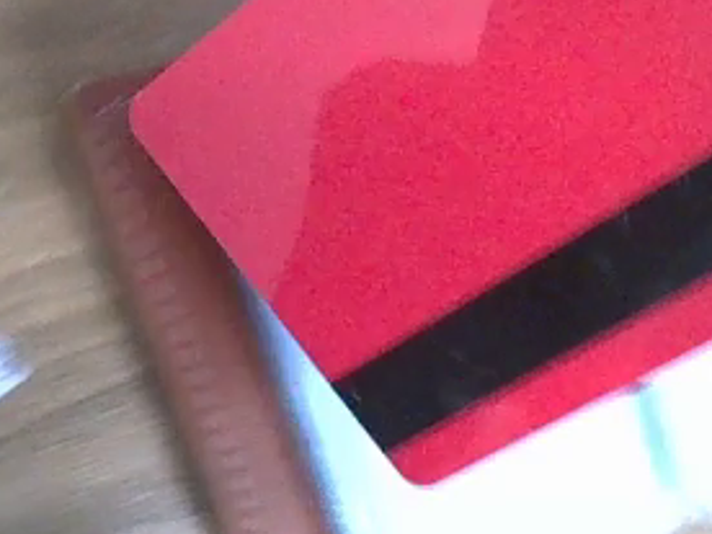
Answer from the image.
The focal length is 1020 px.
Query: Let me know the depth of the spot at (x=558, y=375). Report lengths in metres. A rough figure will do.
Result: Somewhere near 0.11 metres.
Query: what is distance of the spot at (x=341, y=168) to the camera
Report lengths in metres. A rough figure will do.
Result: Roughly 0.10 metres from the viewpoint.
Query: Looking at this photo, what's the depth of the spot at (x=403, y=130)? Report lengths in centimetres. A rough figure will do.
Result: Its depth is about 10 centimetres.
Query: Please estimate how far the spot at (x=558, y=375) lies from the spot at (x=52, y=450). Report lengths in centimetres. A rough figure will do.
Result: About 6 centimetres, straight-line.
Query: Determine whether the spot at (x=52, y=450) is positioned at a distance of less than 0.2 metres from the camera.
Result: yes
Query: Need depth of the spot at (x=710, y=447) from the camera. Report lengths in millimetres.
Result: Its depth is about 186 millimetres.
